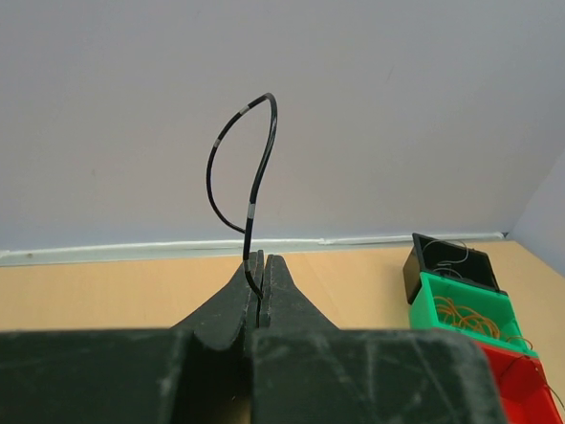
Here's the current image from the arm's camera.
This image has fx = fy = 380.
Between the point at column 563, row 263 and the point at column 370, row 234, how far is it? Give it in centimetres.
Best guess: 46.7 centimetres.
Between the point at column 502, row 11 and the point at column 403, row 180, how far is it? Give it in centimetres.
Best guess: 31.8 centimetres.
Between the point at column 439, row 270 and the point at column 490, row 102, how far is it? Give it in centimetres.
Best guess: 33.7 centimetres.
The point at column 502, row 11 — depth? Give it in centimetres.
Estimated at 60.7 centimetres.
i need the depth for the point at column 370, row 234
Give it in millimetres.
Roughly 805 millimetres.
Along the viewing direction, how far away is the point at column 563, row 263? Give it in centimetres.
It's 85.3 centimetres away.
